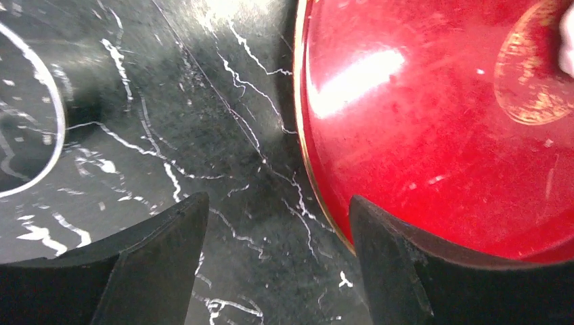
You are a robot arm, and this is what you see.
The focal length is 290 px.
- I need to know which of the spot at 158,93 and the spot at 267,200 is farther from the camera. Reply in plain English.
- The spot at 267,200 is farther.
- I need to know which is nearer the camera, the spot at 559,59 or the spot at 543,170. Reply in plain English.
- Should be the spot at 559,59.
- Can you tell how far the spot at 458,213 is from the camera? Round it. Reply in plain English.
- 0.19m.
- I want to know how far the spot at 516,151 is from the camera. Round it. Reply in plain English.
- About 0.18m from the camera.
- Report the point-to-point distance between the spot at 458,213 and the spot at 543,170. Round it. Reply in plain English.
- Around 0.06m, point to point.
- I'd like the distance from the camera to the spot at 348,234. Round it. Reply in plain English.
- Roughly 0.18m from the viewpoint.
- how far away is the spot at 348,234 from the spot at 267,200
Round it. Reply in plain English.
- It comes to 0.06m.
